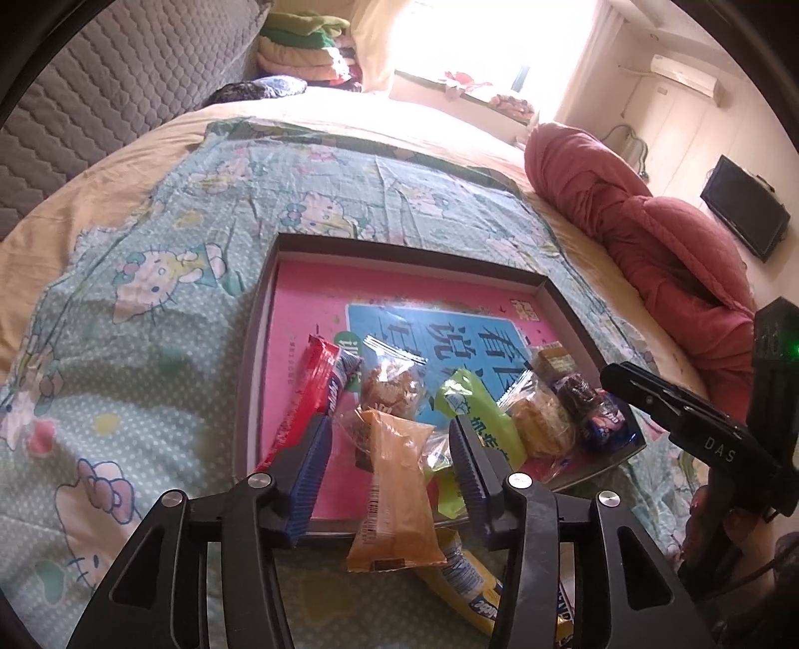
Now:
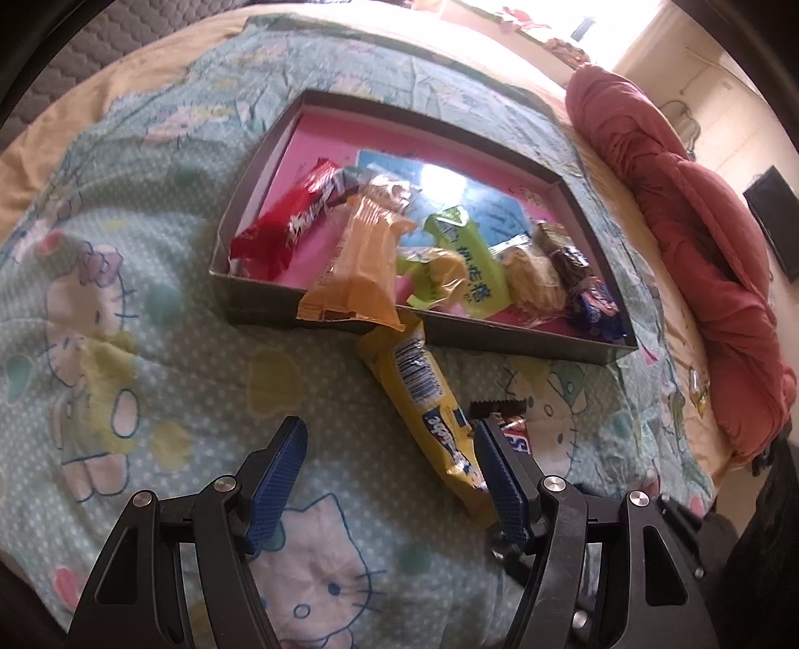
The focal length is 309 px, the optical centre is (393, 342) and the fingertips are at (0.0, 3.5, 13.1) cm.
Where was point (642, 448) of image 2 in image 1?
[660, 527]
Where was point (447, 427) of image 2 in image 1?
[491, 604]
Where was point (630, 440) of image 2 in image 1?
[649, 529]
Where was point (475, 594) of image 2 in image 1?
out of view
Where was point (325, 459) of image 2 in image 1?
[386, 643]
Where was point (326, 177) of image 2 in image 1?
[327, 374]
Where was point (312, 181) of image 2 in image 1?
[314, 382]
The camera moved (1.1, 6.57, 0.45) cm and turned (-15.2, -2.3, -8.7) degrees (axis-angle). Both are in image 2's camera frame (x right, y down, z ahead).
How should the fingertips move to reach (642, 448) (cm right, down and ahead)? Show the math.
Match in image 1: (660, 527)
Lens distortion: too large to triangulate
Depth by eye ≈ 19.0 cm
Right of the camera ≈ 21.5 cm
Down from the camera ≈ 9.1 cm
Offset = (right, down, depth) − fingertips = (21.5, 9.1, 19.0) − (0.0, 3.5, 13.1) = (21.5, 5.6, 5.9) cm
Between the fingers? no
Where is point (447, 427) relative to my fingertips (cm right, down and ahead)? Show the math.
Match in image 1: (491, 604)
Lens distortion: too large to triangulate
Depth by eye ≈ 12.9 cm
Right of the camera ≈ 2.3 cm
Down from the camera ≈ 3.7 cm
Offset = (right, down, depth) − fingertips = (2.3, 3.7, 12.9) − (0.0, 3.5, 13.1) = (2.3, 0.2, -0.2) cm
Between the fingers? maybe
